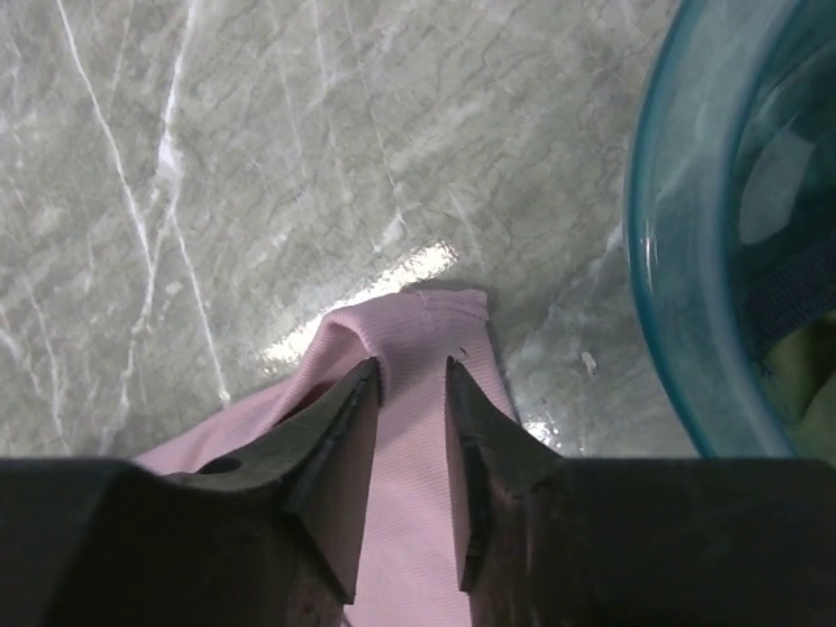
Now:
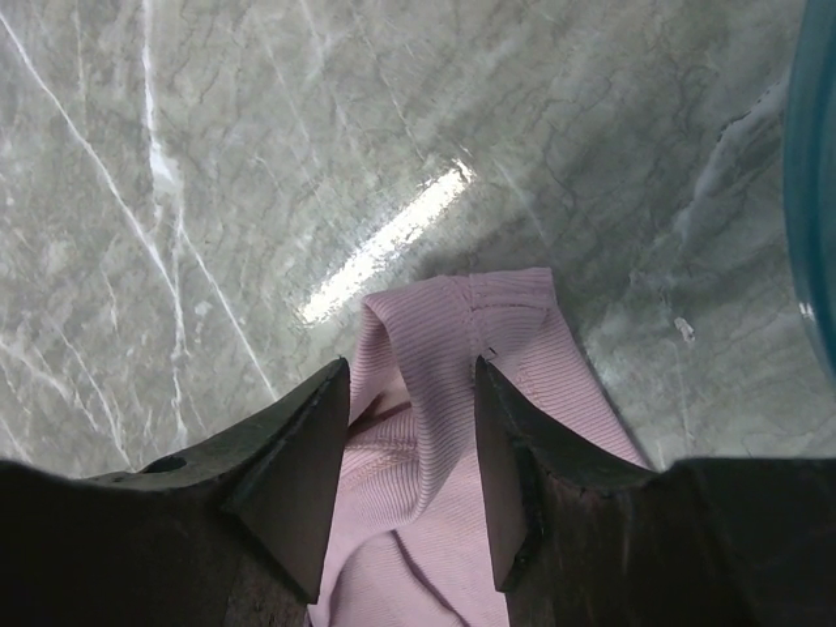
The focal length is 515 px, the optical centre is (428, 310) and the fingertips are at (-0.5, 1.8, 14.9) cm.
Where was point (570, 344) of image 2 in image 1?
[490, 362]
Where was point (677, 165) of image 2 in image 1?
[595, 221]
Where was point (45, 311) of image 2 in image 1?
[21, 270]
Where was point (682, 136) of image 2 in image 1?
[601, 199]
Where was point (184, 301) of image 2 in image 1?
[158, 278]
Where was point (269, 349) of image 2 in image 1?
[226, 335]
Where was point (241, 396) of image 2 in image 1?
[189, 377]
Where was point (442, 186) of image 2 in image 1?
[405, 209]
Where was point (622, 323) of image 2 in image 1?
[538, 350]
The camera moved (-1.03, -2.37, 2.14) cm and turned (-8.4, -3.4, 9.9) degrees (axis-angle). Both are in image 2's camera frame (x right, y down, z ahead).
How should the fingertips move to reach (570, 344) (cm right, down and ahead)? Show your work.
Same point in image 1: (490, 362)
Lens distortion: small
With the camera's turn undone = (490, 362) rotated by (8.4, 3.4, -9.9) degrees = (523, 273)
Disparity in y = 273 - 344 = -71 px
Pixels from centre = 273 - 310 = -37 px
Depth = (focal length · move down - pixels from centre · move ahead) / disparity = (515 · (-2.37) - (-37) · 2.14) / (-71) = (-1220.55 - (-79.18)) / (-71) = -1141.37 / (-71) = 16.1 cm
Right of the camera = (x - centre x) · depth / focal length = (570 - 428) · 16.1 / 515 = 4.4 cm
Down from the camera = (y - centre y) · depth / focal length = (344 - 310) · 16.1 / 515 = 1.1 cm
From the fingertips = (right, down, depth) - fingertips = (4.4, 1.1, 16.1) - (-0.5, 1.8, 14.9) = (4.9, -0.7, 1.2) cm
Would closing now pinch that exact spot? maybe
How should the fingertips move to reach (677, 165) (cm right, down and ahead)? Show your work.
Same point in image 1: (595, 221)
Lens distortion: small
With the camera's turn undone = (595, 221) rotated by (8.4, 3.4, -9.9) degrees = (611, 106)
Disparity in x = 611 - 677 = -66 px
Pixels from centre = 611 - 428 = 183 px
Depth = (focal length · move right - pixels from centre · move ahead) / disparity = (515 · (-1.03) - 183 · 2.14) / (-66) = (-530.45 - 391.62) / (-66) = -922.07 / (-66) = 14.0 cm
Right of the camera = (x - centre x) · depth / focal length = (677 - 428) · 14.0 / 515 = 6.8 cm
Down from the camera = (y - centre y) · depth / focal length = (165 - 310) · 14.0 / 515 = -3.9 cm
From the fingertips = (right, down, depth) - fingertips = (6.8, -3.9, 14.0) - (-0.5, 1.8, 14.9) = (7.3, -5.7, -0.9) cm
Would closing now pinch that exact spot? no
